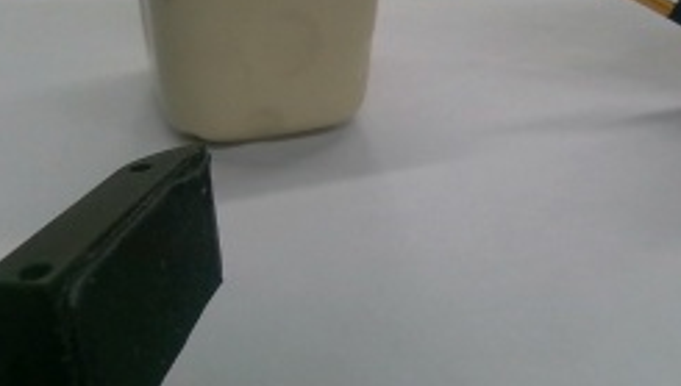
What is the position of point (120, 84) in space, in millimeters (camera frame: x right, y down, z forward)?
(-96, -48, 281)

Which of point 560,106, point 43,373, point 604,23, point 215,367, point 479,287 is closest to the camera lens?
point 43,373

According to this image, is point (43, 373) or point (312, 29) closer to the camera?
point (43, 373)

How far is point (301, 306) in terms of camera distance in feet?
0.620

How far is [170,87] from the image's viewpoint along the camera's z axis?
232 millimetres

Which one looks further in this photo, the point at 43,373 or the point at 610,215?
the point at 610,215

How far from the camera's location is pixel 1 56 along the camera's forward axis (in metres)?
0.295

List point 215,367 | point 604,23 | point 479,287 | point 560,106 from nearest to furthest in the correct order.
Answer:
1. point 215,367
2. point 479,287
3. point 560,106
4. point 604,23

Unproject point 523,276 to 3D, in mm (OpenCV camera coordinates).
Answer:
(63, 29, 201)

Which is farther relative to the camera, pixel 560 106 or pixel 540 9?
pixel 540 9

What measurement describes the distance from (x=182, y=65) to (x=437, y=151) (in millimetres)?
107

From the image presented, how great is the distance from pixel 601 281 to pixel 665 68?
19.8 centimetres

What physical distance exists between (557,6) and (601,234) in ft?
0.761

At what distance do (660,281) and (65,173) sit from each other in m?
0.217

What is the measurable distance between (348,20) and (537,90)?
0.419 feet

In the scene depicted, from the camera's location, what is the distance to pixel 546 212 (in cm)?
22.8

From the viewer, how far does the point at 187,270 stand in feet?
0.298

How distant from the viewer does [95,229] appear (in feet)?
0.245

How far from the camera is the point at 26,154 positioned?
240 millimetres

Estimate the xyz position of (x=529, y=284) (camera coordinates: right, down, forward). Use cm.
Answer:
(6.4, 3.1, 19.8)

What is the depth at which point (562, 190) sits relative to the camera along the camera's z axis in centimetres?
23.9

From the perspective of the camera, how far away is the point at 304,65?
8.91 inches

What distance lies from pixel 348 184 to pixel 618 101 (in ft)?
0.531
